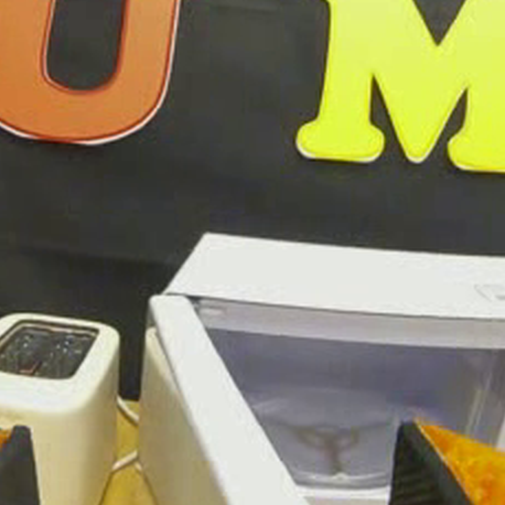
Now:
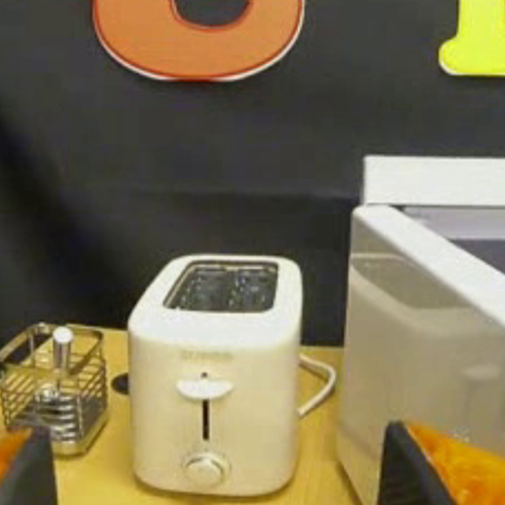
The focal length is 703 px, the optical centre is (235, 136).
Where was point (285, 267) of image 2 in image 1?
[104, 334]
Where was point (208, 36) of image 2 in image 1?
[73, 99]
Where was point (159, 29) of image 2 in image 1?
[28, 88]
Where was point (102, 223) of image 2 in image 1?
out of view
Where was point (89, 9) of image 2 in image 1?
out of view
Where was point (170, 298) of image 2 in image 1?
out of view
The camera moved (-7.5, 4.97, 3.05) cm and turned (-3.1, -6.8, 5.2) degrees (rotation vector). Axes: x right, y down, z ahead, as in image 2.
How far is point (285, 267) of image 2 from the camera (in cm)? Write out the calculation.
Same point in image 1: (104, 334)
Lens distortion: too large to triangulate
Depth ≈ 59.7 cm
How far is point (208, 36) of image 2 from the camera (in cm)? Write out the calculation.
Same point in image 1: (73, 99)
Lens distortion: too large to triangulate
Depth ≈ 84.8 cm
